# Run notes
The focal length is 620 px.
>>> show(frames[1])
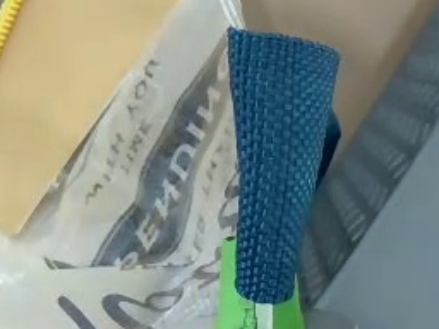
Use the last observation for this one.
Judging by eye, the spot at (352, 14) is 369 millimeters from the camera.
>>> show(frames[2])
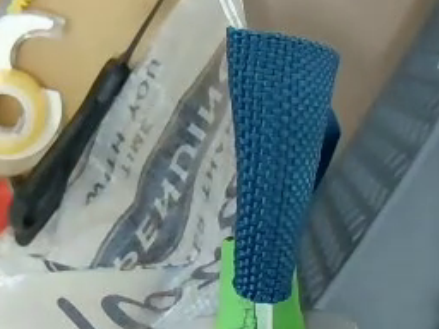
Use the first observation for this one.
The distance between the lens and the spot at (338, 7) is 368 millimeters.
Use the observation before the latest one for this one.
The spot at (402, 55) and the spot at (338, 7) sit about 50 millimeters from each other.
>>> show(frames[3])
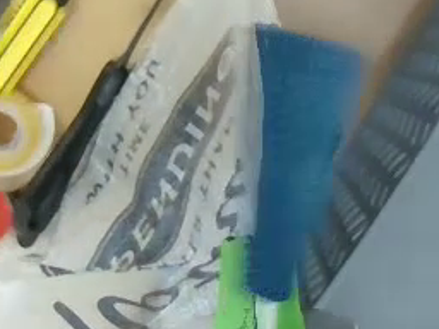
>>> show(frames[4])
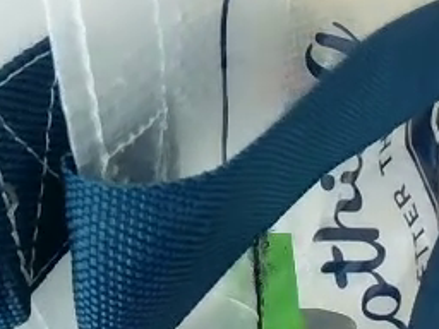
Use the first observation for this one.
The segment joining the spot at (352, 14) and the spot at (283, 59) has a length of 275 millimeters.
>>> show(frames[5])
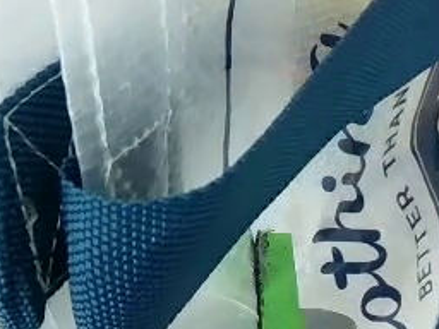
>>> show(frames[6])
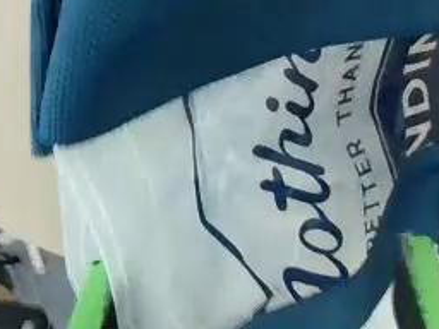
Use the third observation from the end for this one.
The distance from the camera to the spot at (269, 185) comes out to 111 millimeters.
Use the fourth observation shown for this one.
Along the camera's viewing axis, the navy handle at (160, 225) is 94 millimeters out.
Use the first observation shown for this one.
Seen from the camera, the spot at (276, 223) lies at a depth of 114 millimeters.
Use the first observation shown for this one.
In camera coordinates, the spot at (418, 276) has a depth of 396 millimeters.
